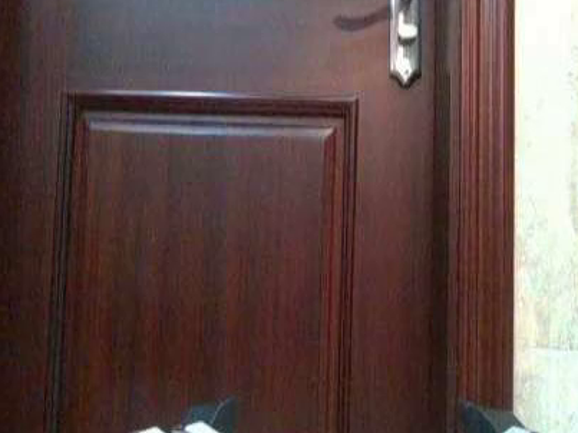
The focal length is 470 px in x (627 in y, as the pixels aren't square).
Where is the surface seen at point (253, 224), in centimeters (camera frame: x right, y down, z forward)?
(-5.1, 1.0, 68.9)

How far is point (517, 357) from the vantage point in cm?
54.1

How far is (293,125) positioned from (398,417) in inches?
13.83

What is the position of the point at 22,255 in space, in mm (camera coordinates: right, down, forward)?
(-388, 45, 712)

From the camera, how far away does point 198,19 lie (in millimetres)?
731

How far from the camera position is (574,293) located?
1.782 feet

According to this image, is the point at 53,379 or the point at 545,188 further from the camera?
the point at 53,379

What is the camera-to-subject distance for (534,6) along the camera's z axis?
0.59 m

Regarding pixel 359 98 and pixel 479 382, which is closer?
pixel 479 382

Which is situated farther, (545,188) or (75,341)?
(75,341)

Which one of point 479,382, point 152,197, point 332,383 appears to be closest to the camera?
point 479,382

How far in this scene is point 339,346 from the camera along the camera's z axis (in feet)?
2.16

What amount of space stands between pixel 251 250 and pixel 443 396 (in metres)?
0.30

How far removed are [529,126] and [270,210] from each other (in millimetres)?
358

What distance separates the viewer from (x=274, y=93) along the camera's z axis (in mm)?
708

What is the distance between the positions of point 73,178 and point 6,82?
0.15 m

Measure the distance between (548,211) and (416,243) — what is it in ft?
0.58

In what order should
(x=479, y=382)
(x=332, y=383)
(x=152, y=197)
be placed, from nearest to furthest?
1. (x=479, y=382)
2. (x=332, y=383)
3. (x=152, y=197)

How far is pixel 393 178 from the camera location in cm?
67.7

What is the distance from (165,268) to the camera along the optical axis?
0.69m

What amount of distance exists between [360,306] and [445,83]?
258 mm

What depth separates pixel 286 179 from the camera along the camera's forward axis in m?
0.69

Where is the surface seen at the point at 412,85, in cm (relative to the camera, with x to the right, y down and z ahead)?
(18.2, -14.4, 68.8)
